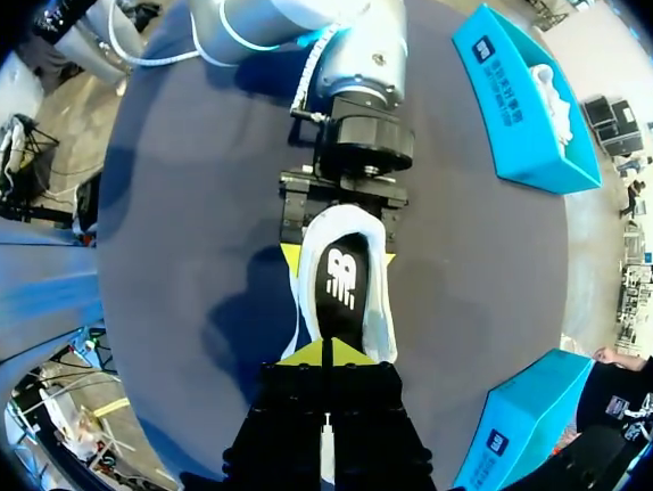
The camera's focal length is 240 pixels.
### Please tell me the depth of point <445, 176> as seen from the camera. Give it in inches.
12.2 inches

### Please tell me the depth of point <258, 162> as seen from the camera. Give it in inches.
10.6 inches

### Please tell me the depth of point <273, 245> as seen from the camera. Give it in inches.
10.6 inches

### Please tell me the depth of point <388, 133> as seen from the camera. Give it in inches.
6.1 inches

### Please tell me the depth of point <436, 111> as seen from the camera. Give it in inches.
12.4 inches

